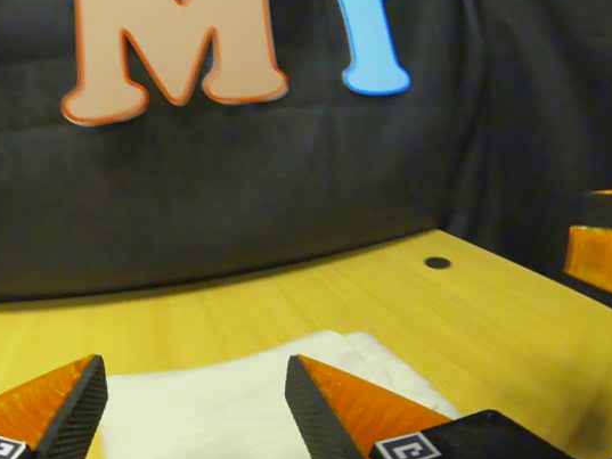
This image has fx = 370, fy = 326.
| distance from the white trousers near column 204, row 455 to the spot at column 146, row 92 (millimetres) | 482 |
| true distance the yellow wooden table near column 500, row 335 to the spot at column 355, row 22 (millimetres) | 594 |
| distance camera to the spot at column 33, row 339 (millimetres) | 395 |
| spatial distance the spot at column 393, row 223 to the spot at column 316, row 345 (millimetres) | 387 |
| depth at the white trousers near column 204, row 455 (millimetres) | 270 |
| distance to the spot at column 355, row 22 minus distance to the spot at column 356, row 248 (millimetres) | -207 |
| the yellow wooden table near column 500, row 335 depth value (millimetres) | 461 |
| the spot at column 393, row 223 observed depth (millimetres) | 746 |
